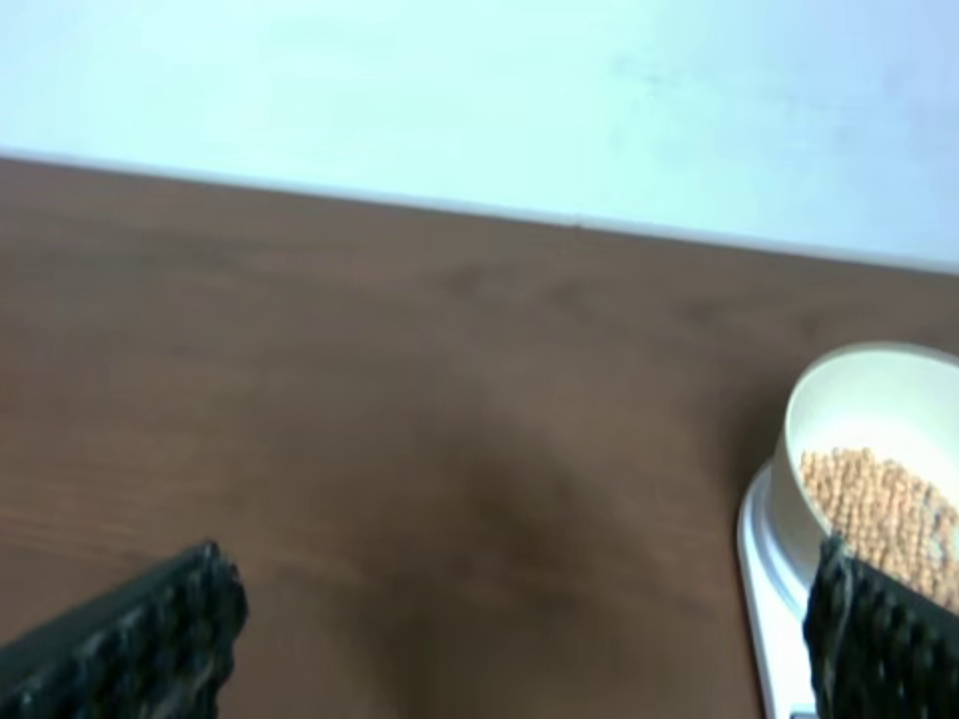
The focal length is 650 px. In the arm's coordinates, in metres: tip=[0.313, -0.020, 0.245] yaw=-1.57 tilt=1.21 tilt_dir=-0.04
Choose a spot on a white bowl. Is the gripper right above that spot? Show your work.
White bowl: pixel (900, 400)
Where the gripper would land: below the picture
Offset right in the picture ≈ 0.238 m
Offset up in the picture ≈ 0.201 m
Picture right, in the arm's axes = (cos(yaw), sin(yaw)) = (cos(-1.57), sin(-1.57)) = (0.001, -1.000)
Picture up, in the arm's axes = (-sin(yaw), cos(yaw)) = (1.000, 0.001)
Move = offset right · picture right + offset up · picture up = 0.238 · (0.001, -1.000) + 0.201 · (1.000, 0.001) = (0.201, -0.238) m
New position = tip + move = (0.313, -0.020) + (0.201, -0.238) = (0.514, -0.258) m
Length of the move = √(0.201² + (-0.238)²) = 0.312 m
Lined up (within 0.02 m)? 0.312 ≥ 0.02, so no
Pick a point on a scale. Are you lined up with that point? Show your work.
Scale: pixel (776, 592)
Where the gripper would land: below the picture
Offset right in the picture ≈ 0.158 m
Offset up in the picture ≈ 0.104 m
Picture right, in the arm's axes = (cos(yaw), sin(yaw)) = (cos(-1.57), sin(-1.57)) = (0.001, -1.000)
Picture up, in the arm's axes = (-sin(yaw), cos(yaw)) = (1.000, 0.001)
Move = offset right · picture right + offset up · picture up = 0.158 · (0.001, -1.000) + 0.104 · (1.000, 0.001) = (0.104, -0.158) m
New position = tip + move = (0.313, -0.020) + (0.104, -0.158) = (0.417, -0.178) m
Length of the move = √(0.104² + (-0.158)²) = 0.189 m
Lined up (within 0.02 m)? 0.189 ≥ 0.02, so no
